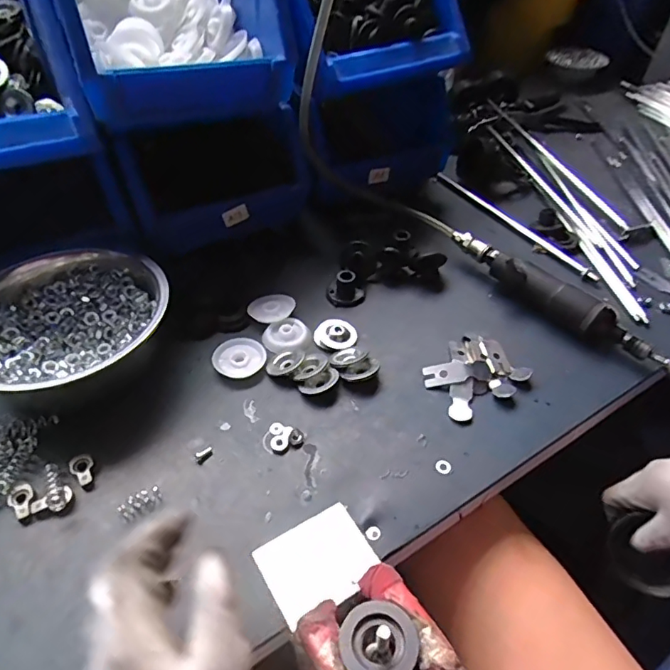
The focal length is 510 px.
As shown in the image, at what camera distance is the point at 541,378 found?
0.481 m

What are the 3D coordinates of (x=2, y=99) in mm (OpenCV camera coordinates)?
(-338, -239, 517)

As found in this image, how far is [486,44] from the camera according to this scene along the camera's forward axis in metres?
1.011

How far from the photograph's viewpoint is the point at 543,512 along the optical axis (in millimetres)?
820

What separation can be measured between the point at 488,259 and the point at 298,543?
37.4cm

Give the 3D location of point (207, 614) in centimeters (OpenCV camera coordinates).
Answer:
(-6.2, 13.5, 24.7)

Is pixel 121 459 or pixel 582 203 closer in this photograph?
pixel 121 459

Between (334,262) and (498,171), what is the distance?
31.9 centimetres

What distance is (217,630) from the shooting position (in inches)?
9.58

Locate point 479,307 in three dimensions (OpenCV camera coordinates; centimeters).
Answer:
(15.8, -3.0, 55.8)

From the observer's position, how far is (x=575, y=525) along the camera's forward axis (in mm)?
806

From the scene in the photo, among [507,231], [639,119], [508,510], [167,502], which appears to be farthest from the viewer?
[639,119]

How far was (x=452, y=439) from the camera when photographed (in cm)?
43.5

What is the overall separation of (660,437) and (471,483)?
0.705 meters

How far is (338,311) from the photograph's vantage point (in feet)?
1.783

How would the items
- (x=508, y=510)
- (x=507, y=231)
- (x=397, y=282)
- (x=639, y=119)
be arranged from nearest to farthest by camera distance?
1. (x=508, y=510)
2. (x=397, y=282)
3. (x=507, y=231)
4. (x=639, y=119)

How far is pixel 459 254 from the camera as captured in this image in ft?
1.968

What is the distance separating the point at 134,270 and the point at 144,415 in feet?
0.472

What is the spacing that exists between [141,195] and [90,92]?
115 mm

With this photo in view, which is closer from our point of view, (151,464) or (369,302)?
(151,464)

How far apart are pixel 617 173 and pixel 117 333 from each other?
717 mm

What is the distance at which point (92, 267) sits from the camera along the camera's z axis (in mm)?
514
